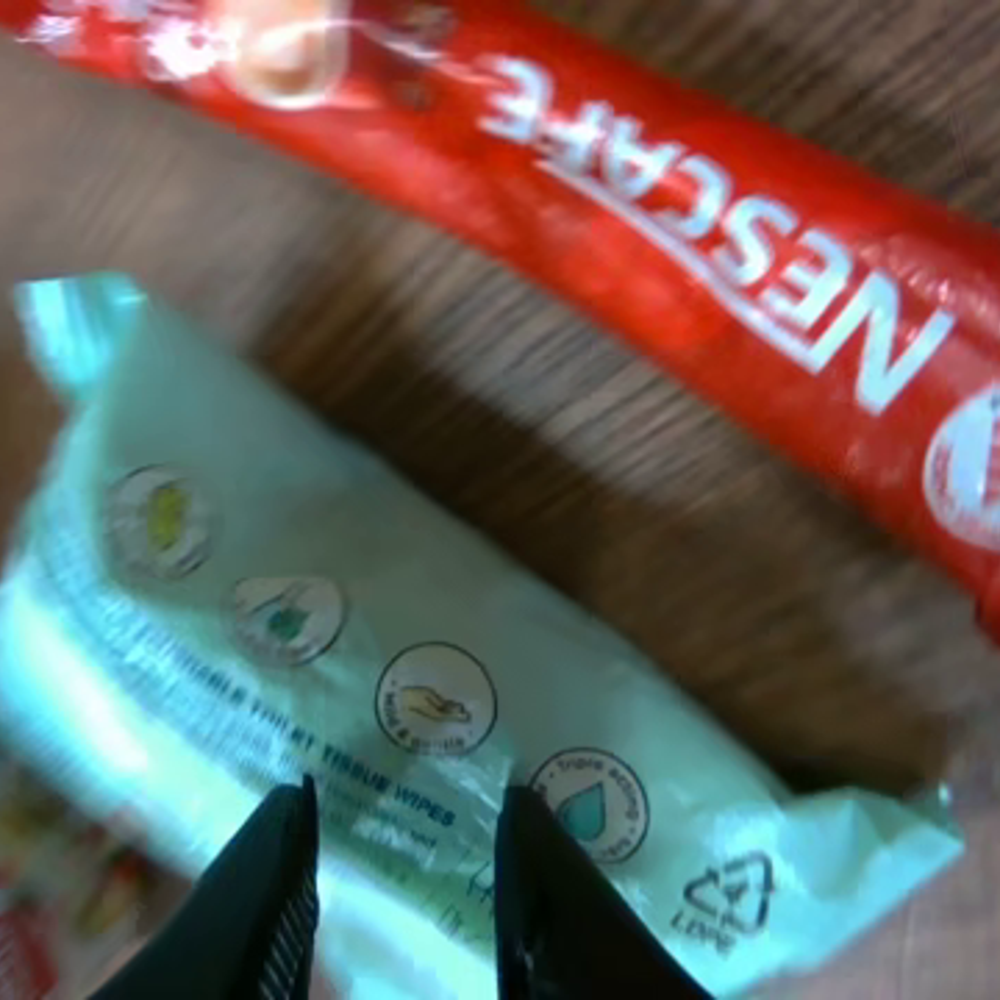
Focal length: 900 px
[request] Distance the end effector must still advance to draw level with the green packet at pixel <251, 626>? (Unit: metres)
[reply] 0.013 metres.
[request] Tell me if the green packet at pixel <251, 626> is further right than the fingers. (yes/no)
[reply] No.
